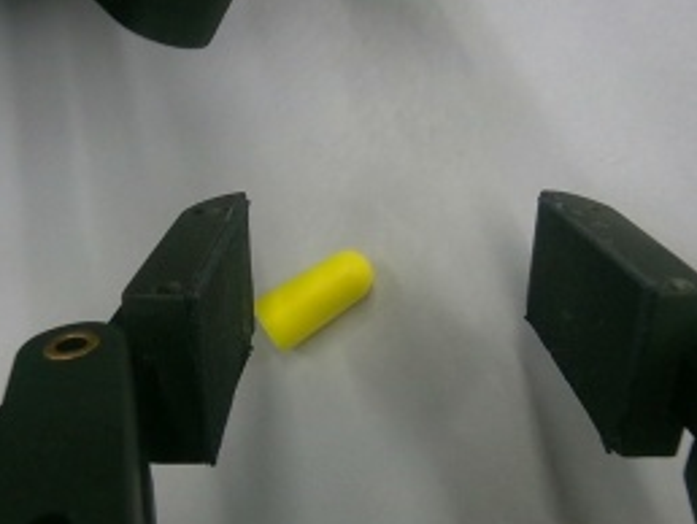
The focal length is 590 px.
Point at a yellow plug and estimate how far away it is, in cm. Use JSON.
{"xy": [314, 298], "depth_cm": 11.6}
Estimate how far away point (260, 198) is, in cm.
14.1
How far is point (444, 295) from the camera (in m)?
0.120
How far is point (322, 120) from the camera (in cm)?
14.5
